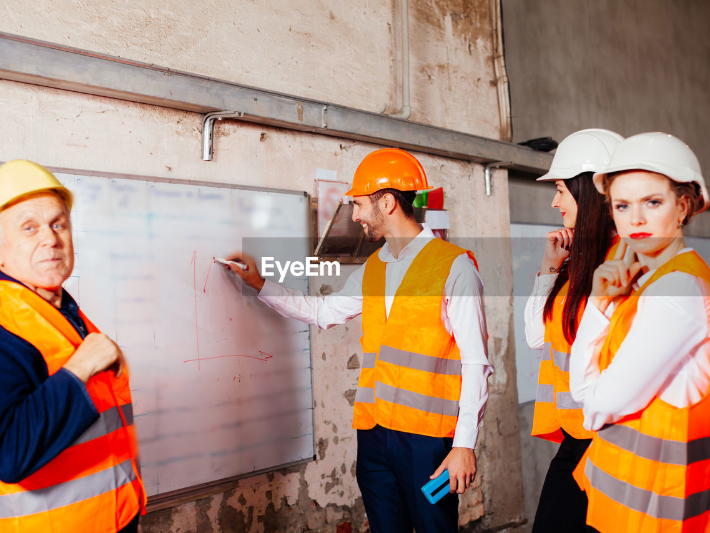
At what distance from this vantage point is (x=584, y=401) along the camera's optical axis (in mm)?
1276

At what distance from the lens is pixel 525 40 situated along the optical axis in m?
4.26

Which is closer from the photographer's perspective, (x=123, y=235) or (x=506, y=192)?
(x=123, y=235)

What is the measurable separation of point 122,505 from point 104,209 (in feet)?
3.84

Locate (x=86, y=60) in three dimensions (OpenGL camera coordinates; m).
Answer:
(-0.96, 0.73, -1.99)

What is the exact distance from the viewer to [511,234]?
3984mm

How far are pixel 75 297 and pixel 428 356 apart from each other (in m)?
1.28

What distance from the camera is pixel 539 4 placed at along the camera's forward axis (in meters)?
4.38

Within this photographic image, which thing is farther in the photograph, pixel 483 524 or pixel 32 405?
pixel 483 524

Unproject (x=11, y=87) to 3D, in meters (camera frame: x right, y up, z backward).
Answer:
(-1.20, 0.62, -1.95)

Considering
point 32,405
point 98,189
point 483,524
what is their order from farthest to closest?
point 483,524, point 98,189, point 32,405

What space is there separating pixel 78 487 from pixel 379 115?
2222 mm

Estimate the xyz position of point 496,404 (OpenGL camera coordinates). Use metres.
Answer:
(0.90, -0.88, -3.52)

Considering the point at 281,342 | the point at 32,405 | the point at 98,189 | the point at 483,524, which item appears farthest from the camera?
the point at 483,524

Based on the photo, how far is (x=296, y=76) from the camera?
2723 mm

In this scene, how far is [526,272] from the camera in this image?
4015 millimetres

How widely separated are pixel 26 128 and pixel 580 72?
427 cm

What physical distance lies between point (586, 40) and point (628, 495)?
452 centimetres

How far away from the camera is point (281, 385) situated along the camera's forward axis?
2555 millimetres

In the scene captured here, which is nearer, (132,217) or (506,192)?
(132,217)

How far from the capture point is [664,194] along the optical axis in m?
1.21

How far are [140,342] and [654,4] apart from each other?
232 inches

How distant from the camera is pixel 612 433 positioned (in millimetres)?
1265
